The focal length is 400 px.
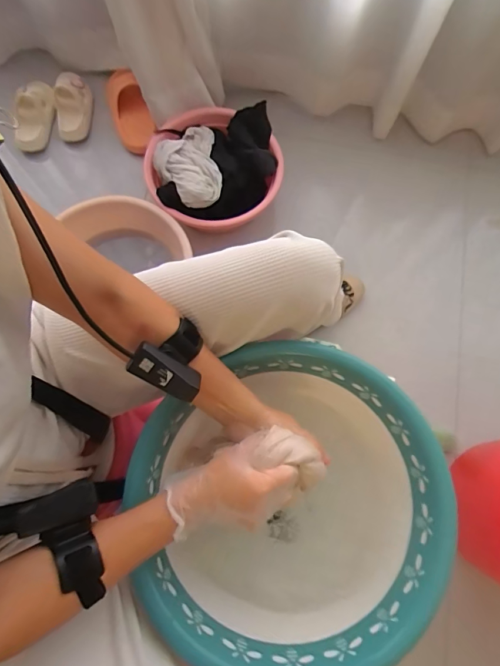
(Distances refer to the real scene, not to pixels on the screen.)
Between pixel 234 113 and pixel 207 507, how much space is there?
0.839 meters

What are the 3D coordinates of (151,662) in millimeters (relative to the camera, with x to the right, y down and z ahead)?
(-98, 328, 397)

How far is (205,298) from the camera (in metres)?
0.452

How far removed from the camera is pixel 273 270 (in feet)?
1.481

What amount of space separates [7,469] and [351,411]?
423 millimetres

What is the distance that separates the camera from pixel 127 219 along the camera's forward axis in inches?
34.65

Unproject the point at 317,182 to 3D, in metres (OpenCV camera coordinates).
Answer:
(0.181, -0.404, 1.071)

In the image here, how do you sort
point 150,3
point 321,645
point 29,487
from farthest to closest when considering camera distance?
point 150,3 > point 321,645 > point 29,487

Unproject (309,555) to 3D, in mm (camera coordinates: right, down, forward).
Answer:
(84, 312, 557)

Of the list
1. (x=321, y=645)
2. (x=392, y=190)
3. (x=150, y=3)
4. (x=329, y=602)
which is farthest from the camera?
(x=392, y=190)

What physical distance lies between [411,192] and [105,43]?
857 millimetres

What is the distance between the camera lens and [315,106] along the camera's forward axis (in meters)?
1.022

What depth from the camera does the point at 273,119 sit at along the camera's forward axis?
3.296ft

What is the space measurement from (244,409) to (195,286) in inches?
5.94

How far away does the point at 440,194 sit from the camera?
1.083 metres

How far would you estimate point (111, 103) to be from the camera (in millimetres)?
1030

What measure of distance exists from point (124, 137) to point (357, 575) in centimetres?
104.0

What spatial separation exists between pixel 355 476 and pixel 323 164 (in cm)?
81.4

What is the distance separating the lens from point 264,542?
1.874ft

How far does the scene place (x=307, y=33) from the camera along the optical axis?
0.872m

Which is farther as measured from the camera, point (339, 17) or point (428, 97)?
point (428, 97)

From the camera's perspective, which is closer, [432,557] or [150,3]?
[432,557]

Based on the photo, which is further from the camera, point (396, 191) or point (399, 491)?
point (396, 191)
